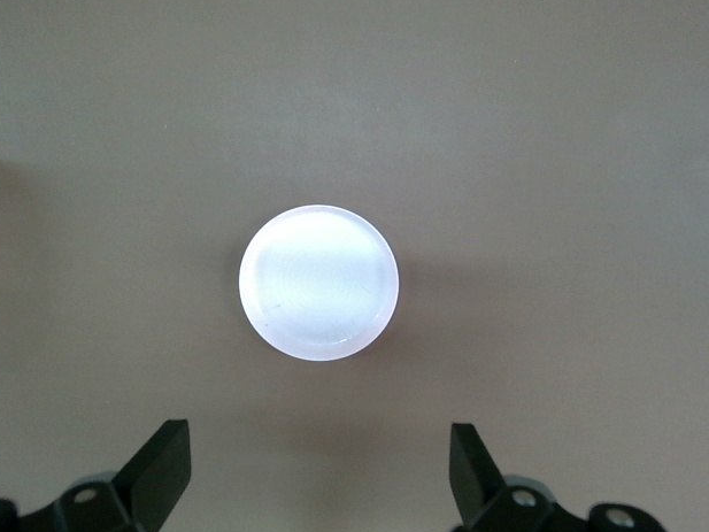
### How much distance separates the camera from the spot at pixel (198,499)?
58.0 cm from the camera.

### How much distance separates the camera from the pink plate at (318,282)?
53.0 cm from the camera.

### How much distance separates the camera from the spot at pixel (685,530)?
58.6 cm from the camera.

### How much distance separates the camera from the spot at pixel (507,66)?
49.3 cm from the camera.

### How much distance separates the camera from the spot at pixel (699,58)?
49.3 cm from the camera.

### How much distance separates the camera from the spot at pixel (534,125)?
50.4 cm from the camera.

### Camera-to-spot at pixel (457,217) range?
Around 52.1 cm.

